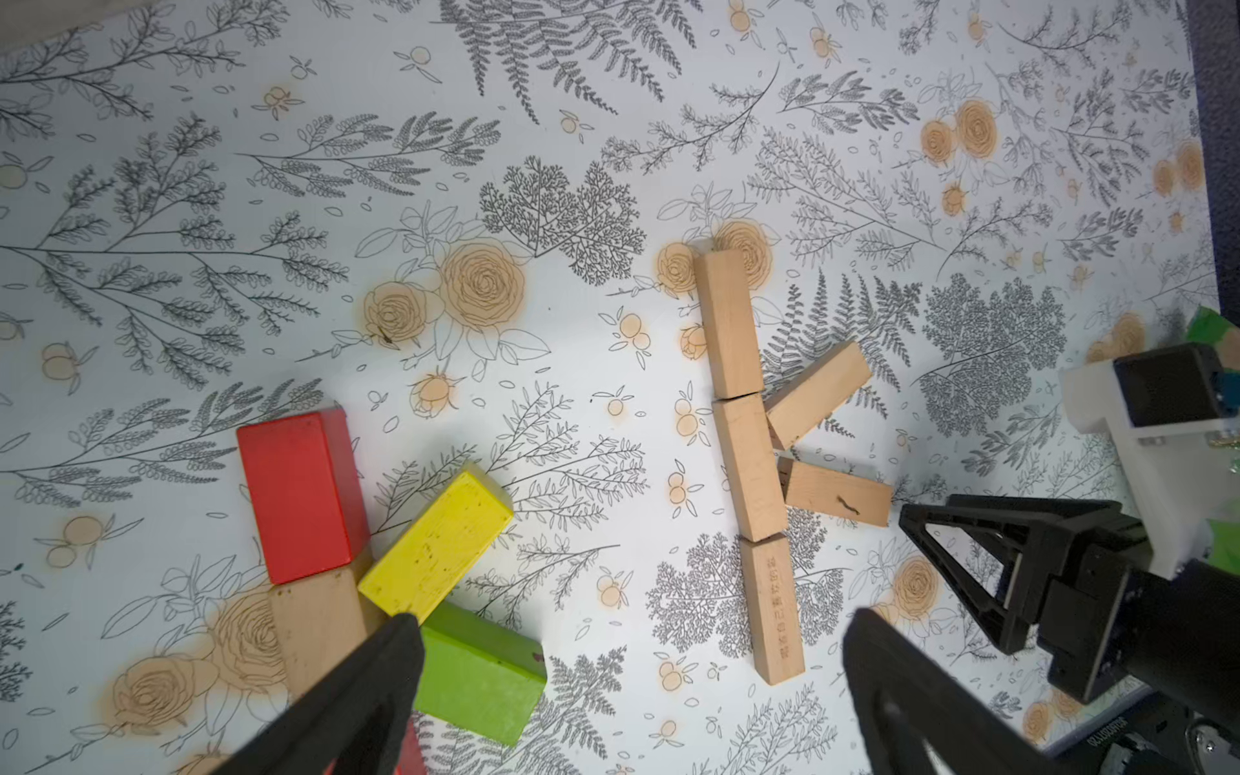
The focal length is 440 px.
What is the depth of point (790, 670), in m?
0.25
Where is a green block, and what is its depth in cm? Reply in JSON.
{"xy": [484, 673], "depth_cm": 18.5}
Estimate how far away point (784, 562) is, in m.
0.25
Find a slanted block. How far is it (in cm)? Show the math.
Position in the image: (294, 450)
Edges: (289, 417), (322, 572)
Apparent size = √((322 - 289)² + (572 - 417)²) = 158 px
True size ≈ 5.8 cm
Distance = focal length · true size / apparent size = 440 · 5.8 / 158 = 16.2 cm
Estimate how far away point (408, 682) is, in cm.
9.3
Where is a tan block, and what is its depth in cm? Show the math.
Position in the image: (811, 396)
Edges: (800, 374), (830, 413)
Apparent size = √((830 - 800)² + (413 - 374)²) = 49 px
True size ≈ 2.8 cm
Distance = focal length · true size / apparent size = 440 · 2.8 / 49 = 25.1 cm
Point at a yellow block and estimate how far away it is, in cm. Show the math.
Position in the image: (411, 579)
Edges: (412, 524), (467, 571)
Apparent size = √((467 - 412)² + (571 - 524)²) = 72 px
True size ≈ 2.9 cm
Distance = focal length · true size / apparent size = 440 · 2.9 / 72 = 17.7 cm
